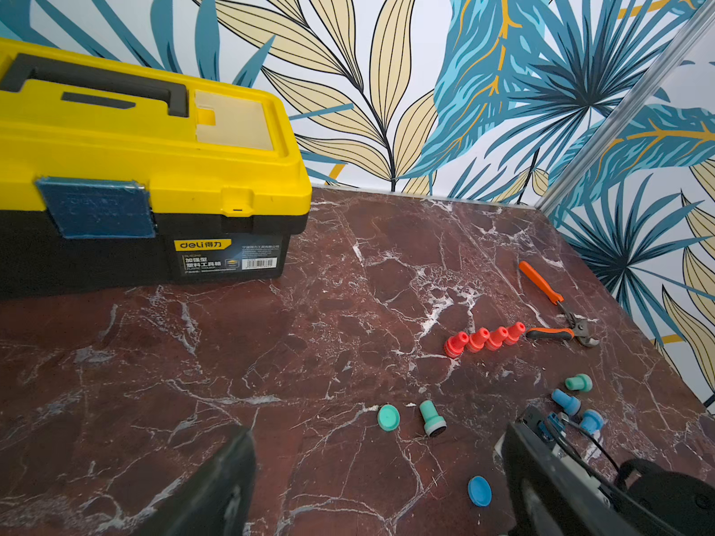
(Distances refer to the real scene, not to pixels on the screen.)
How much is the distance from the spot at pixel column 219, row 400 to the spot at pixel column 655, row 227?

94.2 cm

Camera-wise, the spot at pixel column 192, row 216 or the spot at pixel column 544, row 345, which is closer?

the spot at pixel column 192, row 216

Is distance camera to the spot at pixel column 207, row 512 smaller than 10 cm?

yes

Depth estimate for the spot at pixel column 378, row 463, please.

33.1 cm

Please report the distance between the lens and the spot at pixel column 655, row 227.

65.9 cm

